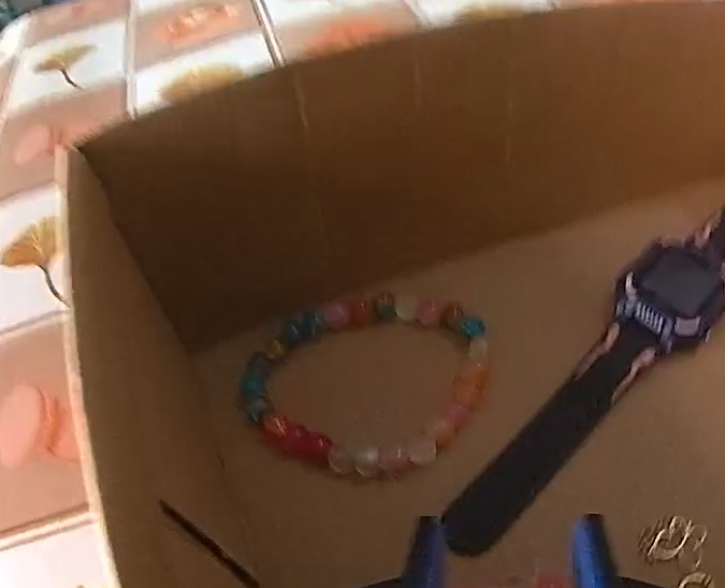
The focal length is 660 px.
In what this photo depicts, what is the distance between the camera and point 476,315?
0.251 m

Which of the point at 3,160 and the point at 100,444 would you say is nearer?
the point at 100,444

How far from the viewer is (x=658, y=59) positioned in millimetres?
227

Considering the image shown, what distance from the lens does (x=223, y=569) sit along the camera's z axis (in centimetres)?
16.9

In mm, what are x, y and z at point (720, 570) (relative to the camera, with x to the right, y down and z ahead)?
(118, 93, 184)

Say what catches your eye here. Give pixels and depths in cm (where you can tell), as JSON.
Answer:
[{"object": "dark smartwatch", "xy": [663, 299], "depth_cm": 23.8}, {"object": "cardboard box", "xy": [163, 380]}, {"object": "multicolour bead bracelet", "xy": [364, 385]}]

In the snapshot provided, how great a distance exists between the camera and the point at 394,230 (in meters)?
0.254

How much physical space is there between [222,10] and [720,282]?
39.5 cm

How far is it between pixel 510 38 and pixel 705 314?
0.425 ft

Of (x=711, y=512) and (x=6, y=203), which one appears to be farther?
(x=6, y=203)

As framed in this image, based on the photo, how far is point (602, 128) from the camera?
9.73 inches

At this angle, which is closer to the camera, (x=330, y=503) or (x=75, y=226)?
(x=75, y=226)

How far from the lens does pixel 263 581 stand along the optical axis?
0.671ft

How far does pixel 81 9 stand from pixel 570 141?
45.6 centimetres

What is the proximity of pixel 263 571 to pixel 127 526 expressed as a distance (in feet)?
0.339

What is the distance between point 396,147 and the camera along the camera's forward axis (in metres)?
0.226

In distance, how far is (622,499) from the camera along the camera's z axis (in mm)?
206

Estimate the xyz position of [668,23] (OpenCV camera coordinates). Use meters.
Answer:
(0.108, -0.106, 0.214)
